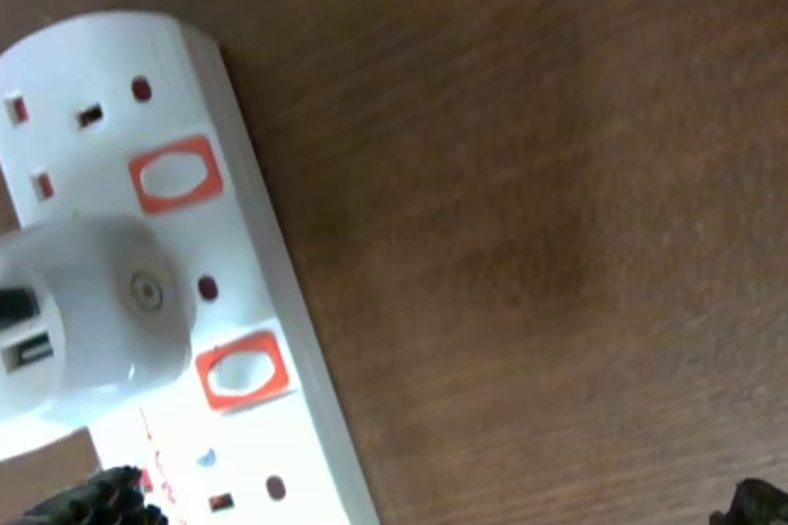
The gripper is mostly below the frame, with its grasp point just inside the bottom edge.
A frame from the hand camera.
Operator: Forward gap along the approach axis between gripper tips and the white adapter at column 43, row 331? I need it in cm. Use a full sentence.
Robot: Moving straight along its axis, the tool tip reaches the level of the white adapter at column 43, row 331 after 3.9 centimeters.
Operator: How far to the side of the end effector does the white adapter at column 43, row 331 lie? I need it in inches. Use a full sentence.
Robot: Centering the tool tip on the white adapter at column 43, row 331 calls for a sideways translation of 3.3 inches to the left.
